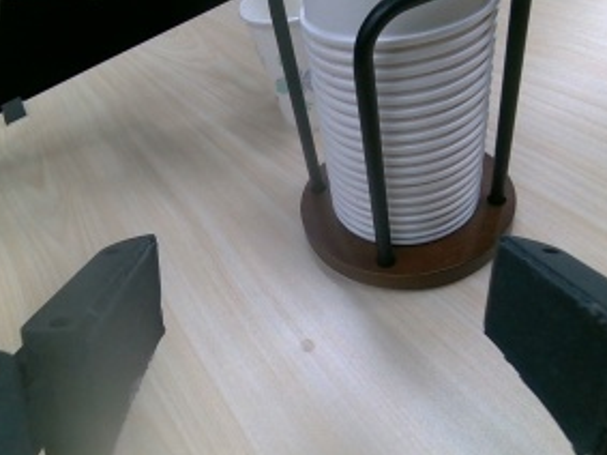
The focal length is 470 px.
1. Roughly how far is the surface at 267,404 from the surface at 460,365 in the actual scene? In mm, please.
About 80 mm
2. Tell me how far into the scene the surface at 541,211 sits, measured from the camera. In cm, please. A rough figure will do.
About 23 cm
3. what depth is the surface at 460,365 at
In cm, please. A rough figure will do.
About 19 cm
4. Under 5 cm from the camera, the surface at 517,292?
Nope
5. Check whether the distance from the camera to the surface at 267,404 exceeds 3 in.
Yep
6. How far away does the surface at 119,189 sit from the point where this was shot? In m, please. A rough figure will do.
About 0.32 m
